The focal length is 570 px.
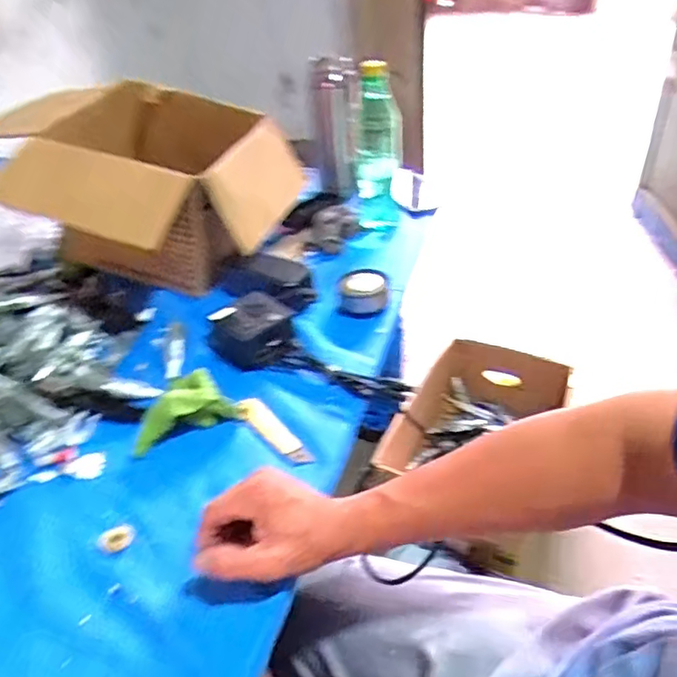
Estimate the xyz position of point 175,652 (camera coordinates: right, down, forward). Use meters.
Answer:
(-0.118, 0.227, 0.413)

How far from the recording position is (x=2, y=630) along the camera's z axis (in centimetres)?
42.7

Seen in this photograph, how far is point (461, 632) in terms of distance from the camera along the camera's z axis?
0.485m

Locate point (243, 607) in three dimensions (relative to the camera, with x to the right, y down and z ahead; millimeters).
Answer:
(-72, 205, 434)

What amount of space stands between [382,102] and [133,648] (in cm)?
68.1

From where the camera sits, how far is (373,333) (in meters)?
0.701

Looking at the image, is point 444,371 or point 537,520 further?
point 444,371

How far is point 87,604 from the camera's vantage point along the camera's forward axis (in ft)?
1.440

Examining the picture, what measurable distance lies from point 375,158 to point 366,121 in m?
0.052

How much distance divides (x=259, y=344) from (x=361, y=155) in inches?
14.25

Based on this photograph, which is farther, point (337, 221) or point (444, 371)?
point (444, 371)

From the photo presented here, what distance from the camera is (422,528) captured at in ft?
1.407

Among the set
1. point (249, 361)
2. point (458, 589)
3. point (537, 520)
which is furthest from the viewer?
point (249, 361)

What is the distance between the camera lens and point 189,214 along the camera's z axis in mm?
705

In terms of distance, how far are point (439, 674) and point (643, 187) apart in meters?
1.741

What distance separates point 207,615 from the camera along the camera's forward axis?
17.03 inches

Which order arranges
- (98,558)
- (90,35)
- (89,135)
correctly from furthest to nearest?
(90,35) > (89,135) > (98,558)

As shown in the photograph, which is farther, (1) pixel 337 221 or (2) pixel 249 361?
(1) pixel 337 221

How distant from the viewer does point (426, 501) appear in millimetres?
426

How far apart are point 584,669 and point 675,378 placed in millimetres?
1760

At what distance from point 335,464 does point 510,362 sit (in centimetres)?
84.6

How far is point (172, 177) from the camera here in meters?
0.657

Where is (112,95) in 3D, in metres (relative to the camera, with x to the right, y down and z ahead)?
(-0.315, -0.339, 0.795)
